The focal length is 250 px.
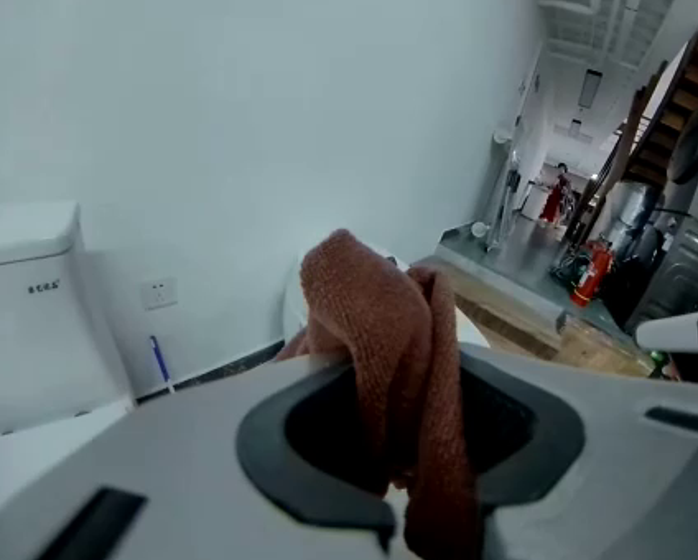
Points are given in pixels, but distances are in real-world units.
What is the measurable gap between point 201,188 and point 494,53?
1.657 meters

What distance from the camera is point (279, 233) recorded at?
723 millimetres

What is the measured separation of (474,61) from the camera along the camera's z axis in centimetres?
84.4

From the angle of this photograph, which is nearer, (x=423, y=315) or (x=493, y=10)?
(x=423, y=315)

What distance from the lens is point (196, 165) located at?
0.469 metres

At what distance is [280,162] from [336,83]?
10.48 inches

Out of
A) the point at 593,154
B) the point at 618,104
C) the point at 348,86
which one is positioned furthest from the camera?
the point at 593,154

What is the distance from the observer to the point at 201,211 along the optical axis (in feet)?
1.755

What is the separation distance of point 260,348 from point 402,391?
36.73 inches

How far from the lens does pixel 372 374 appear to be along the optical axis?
90 millimetres

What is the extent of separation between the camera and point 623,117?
176.5cm

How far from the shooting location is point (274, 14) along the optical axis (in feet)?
1.135

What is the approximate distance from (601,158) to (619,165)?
2.074m

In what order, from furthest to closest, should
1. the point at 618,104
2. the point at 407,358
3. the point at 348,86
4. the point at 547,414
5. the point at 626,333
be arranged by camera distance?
the point at 618,104, the point at 626,333, the point at 348,86, the point at 407,358, the point at 547,414

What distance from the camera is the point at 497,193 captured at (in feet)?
6.836

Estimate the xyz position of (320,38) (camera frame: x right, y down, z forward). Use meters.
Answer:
(-0.104, -0.568, 0.437)

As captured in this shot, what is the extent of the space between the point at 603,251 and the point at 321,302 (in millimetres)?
1925

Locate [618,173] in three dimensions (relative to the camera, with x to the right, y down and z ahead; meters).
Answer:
(3.184, -1.133, 1.696)

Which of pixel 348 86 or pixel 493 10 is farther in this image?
pixel 493 10

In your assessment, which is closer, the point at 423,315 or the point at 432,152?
the point at 423,315

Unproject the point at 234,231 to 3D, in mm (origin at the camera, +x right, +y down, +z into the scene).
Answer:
(-295, -114, 624)

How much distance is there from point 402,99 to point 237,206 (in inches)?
26.15

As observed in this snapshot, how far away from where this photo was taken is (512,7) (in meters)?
0.735
